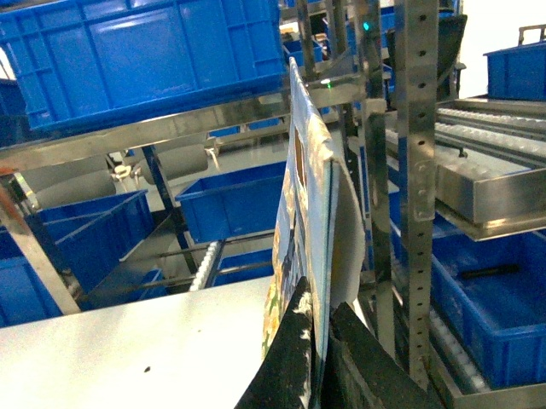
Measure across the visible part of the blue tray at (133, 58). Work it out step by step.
Real span ≈ 39.7 cm
Endpoints: (15, 71), (279, 44)
Apparent span = √((279 − 15)² + (71 − 44)²) = 265 px
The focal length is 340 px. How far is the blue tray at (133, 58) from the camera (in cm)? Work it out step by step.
Distance = focal length × real span / apparent span = 340 × 39.7 / 265 = 50.9 cm
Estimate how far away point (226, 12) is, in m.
0.487
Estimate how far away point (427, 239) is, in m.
0.708
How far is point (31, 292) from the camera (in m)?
0.758
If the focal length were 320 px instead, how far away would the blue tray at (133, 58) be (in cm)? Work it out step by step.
Distance = focal length × real span / apparent span = 320 × 39.7 / 265 = 47.9 cm
